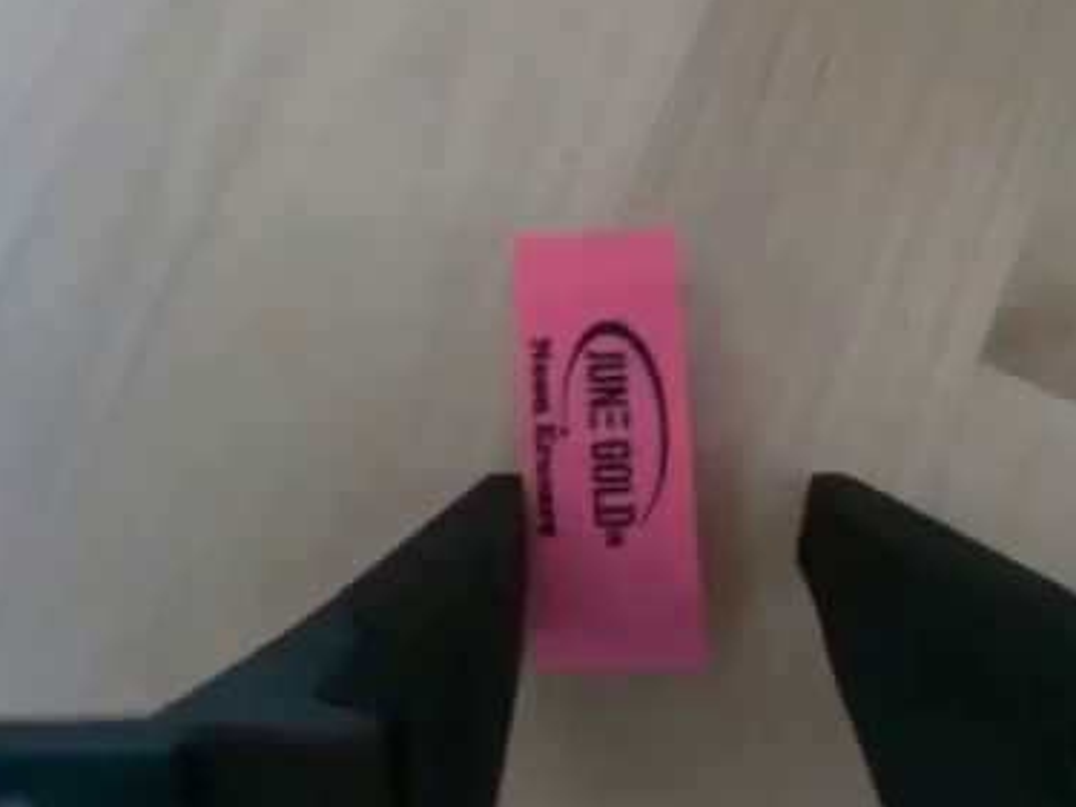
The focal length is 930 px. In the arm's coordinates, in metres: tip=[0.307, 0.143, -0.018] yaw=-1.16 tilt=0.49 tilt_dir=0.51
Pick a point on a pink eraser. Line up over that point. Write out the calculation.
Pink eraser: at (601, 437)
Where the gripper would land: (673, 519)
Error right in the picture: about -0.008 m
Error up in the picture: about 0.009 m
Picture right, in the arm's axes = (cos(yaw), sin(yaw)) = (cos(-1.16), sin(-1.16)) = (0.399, -0.917)
Picture up, in the arm's axes = (-sin(yaw), cos(yaw)) = (0.917, 0.399)
Move = error right * picture right + error up * picture up = -0.008 * (0.399, -0.917) + 0.009 * (0.917, 0.399) = (0.005, 0.011) m
Goal = tip + move = (0.307, 0.143) + (0.005, 0.011) = (0.312, 0.154) m
Length of the move = sqrt(0.005^2 + 0.011^2) = 0.012 m
Lined up before moving (within 0.02 m)? 0.012 < 0.02, so yes
